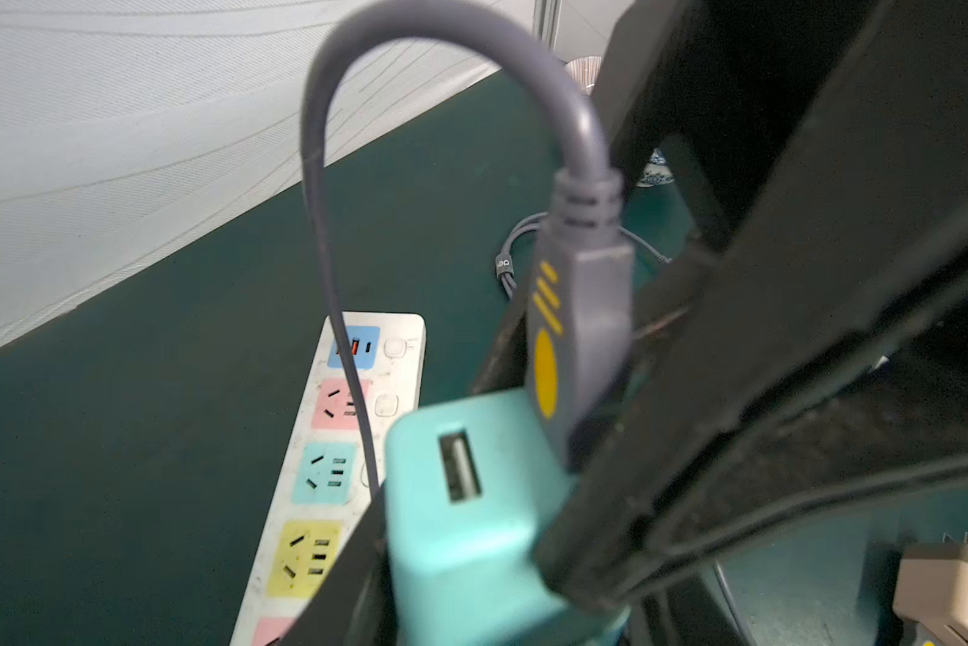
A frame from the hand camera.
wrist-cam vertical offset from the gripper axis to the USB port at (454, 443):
up 3.0 centimetres
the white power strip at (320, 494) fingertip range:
20.2 centimetres
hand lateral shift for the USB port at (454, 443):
left 0.6 centimetres
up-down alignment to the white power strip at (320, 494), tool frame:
down 14.1 centimetres
